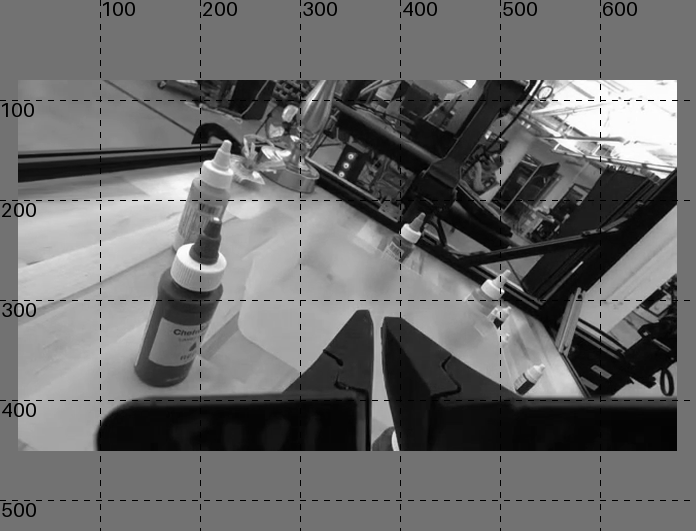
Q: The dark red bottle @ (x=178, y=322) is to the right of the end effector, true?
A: No
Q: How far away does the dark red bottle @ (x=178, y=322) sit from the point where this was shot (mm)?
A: 196 millimeters
